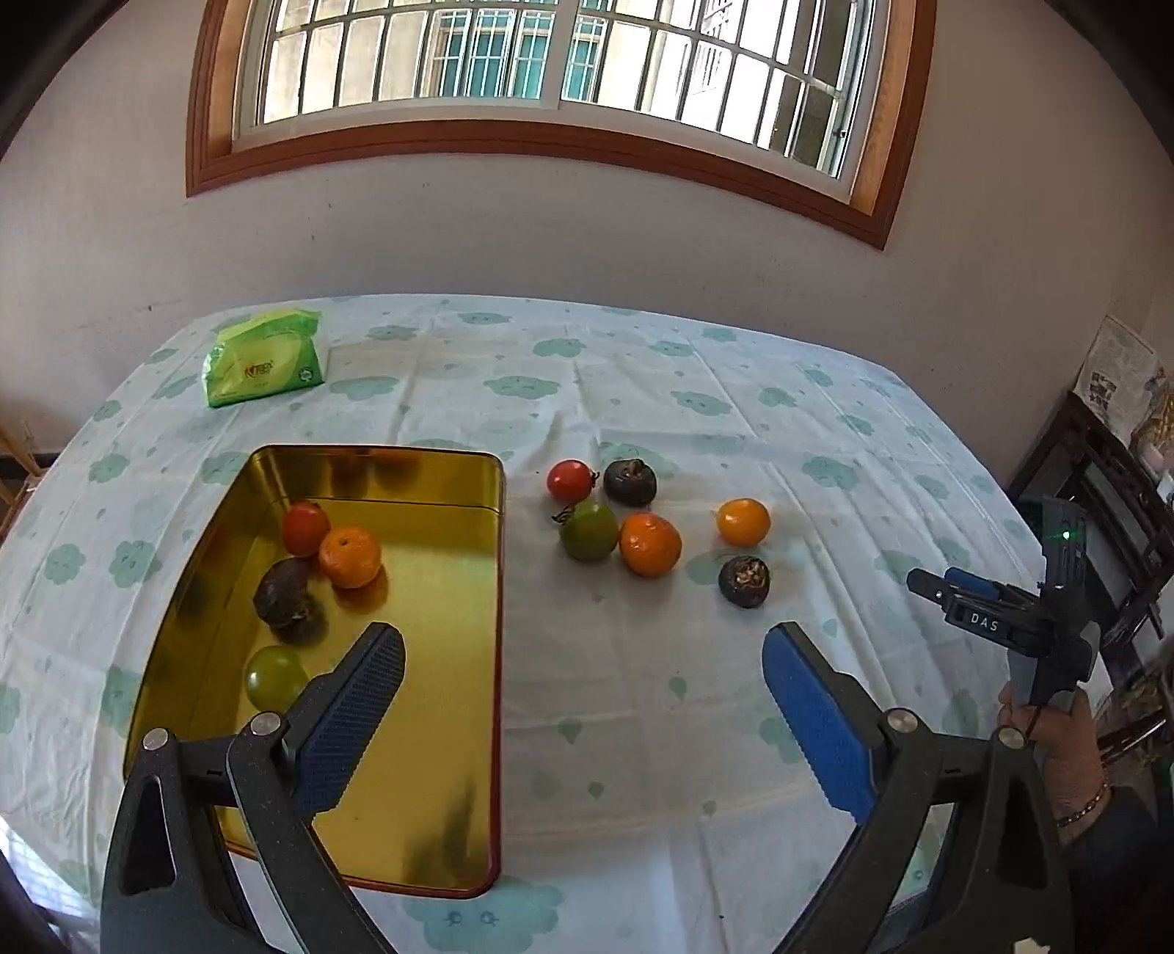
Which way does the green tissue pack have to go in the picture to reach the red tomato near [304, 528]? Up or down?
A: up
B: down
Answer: B
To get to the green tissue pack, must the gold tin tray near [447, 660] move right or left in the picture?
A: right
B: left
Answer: B
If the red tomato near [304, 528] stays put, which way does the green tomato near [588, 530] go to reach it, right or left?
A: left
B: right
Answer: A
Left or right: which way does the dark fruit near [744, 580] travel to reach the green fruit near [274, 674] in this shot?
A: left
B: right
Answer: A
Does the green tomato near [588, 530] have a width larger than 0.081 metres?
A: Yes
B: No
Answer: B
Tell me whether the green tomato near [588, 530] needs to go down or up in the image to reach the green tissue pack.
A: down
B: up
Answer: B
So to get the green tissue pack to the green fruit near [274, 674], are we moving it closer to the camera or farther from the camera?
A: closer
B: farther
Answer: A
